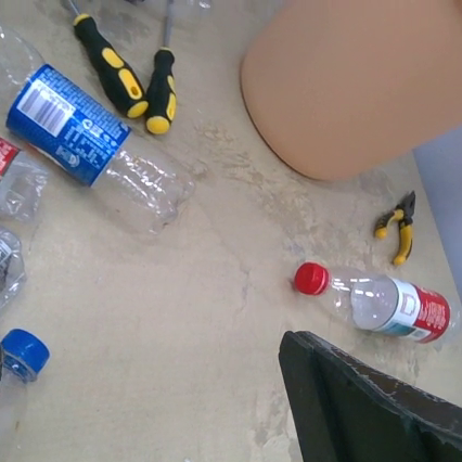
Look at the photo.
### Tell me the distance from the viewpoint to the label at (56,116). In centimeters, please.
33

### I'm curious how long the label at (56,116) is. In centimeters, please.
7

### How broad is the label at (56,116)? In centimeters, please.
5

